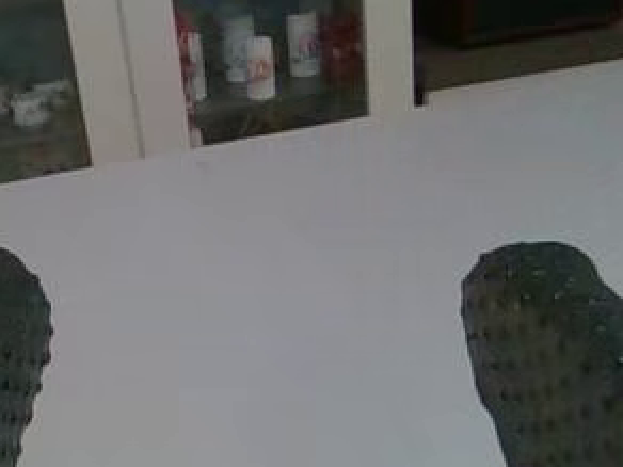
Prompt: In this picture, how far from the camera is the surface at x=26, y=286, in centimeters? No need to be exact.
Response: 9

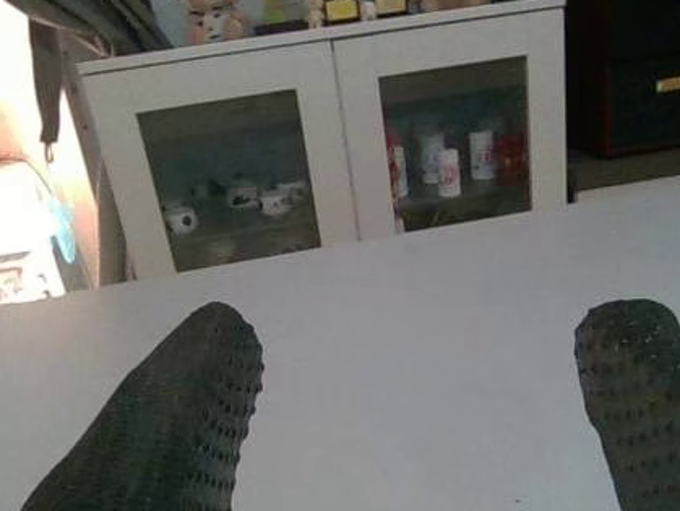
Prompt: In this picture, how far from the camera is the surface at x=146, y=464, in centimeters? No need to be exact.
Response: 6

